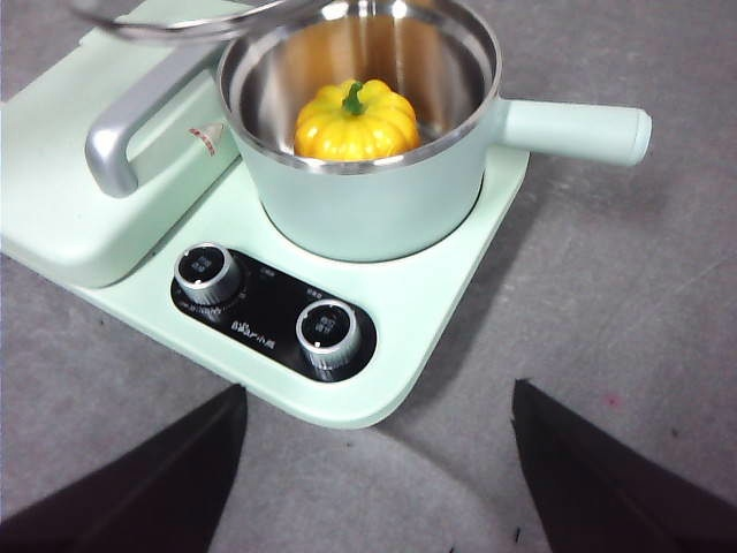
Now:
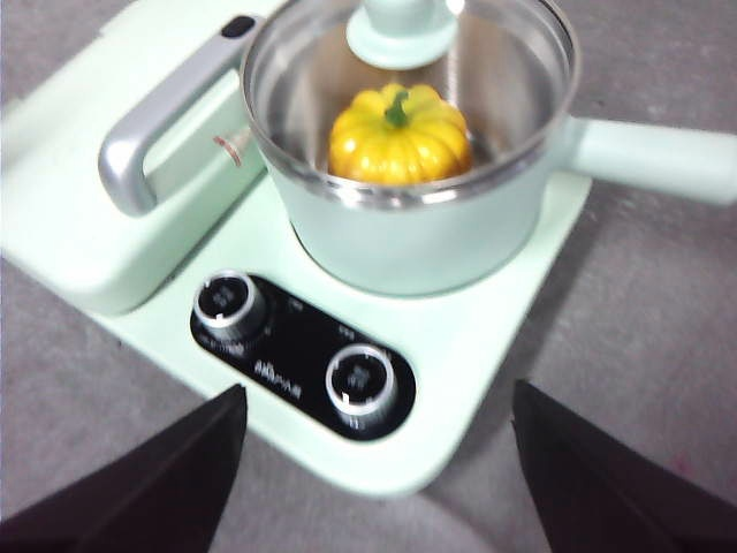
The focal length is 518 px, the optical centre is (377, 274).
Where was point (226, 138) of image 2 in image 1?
[201, 129]
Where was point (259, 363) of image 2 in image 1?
[236, 323]
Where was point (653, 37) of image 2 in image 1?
[583, 44]
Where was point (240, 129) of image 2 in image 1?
[213, 121]
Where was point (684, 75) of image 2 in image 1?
[610, 76]
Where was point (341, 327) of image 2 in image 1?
[309, 289]
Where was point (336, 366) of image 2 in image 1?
[305, 316]
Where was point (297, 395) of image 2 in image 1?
[270, 346]
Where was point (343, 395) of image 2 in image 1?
[313, 342]
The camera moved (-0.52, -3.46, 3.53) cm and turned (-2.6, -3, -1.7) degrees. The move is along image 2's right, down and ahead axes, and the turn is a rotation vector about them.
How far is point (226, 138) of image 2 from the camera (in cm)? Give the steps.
Match in image 1: (201, 129)
Lens distortion: small
Without the rotation = (201, 129) rotated by (2.6, 3, 1.7) degrees = (233, 101)
Shift in y = 101 − 138 = -37 px
Pixels from centre = 101 − 274 = -173 px
Depth = (focal length × move down − pixels from centre × move ahead) ÷ shift = (518 × (-3.46) − (-173) × 3.53) ÷ (-37) = (-1792.28 − (-610.69)) ÷ (-37) = -1181.59 ÷ (-37) = 31.9 cm
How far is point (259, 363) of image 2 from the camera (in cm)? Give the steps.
Match in image 1: (236, 323)
Lens distortion: small
Without the rotation = (236, 323) rotated by (2.6, 3, 1.7) degrees = (264, 295)
Shift in y = 295 − 363 = -68 px
Pixels from centre = 295 − 274 = 21 px
Depth = (focal length × move down − pixels from centre × move ahead) ÷ shift = (518 × (-3.46) − 21 × 3.53) ÷ (-68) = (-1792.28 − 74.13) ÷ (-68) = -1866.41 ÷ (-68) = 27.4 cm
